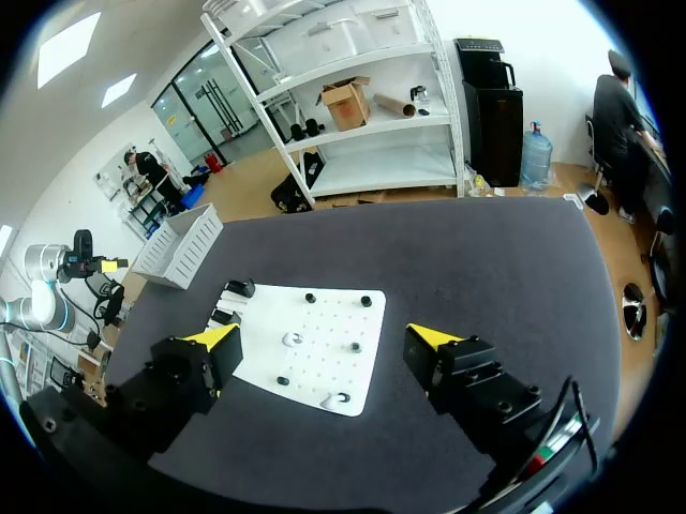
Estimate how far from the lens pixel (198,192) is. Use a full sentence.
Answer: The estimated depth of pixel (198,192) from the camera is 3401 mm.
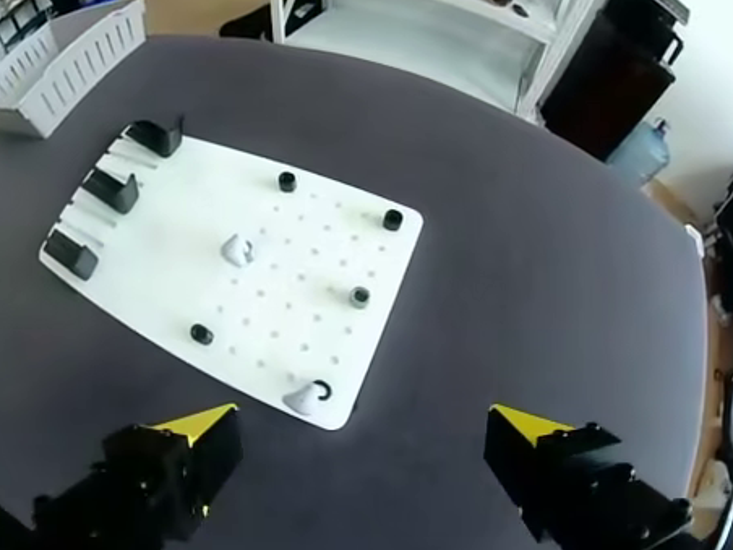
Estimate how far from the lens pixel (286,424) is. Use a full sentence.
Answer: The estimated depth of pixel (286,424) from the camera is 186 mm.
